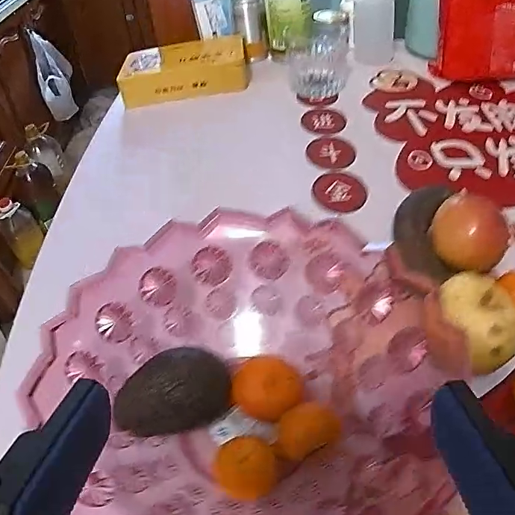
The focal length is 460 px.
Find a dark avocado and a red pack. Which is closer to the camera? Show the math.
Dark avocado: at (172, 400), depth ≈ 27.2 cm
Red pack: at (511, 29), depth ≈ 52.8 cm
Depths: 27.2 < 52.8
Closer: dark avocado
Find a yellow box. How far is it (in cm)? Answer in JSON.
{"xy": [186, 74], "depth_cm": 59.2}
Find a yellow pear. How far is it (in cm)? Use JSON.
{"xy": [479, 326], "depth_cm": 27.5}
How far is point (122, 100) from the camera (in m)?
0.639
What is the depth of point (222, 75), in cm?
59.7
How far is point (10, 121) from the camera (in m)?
1.427
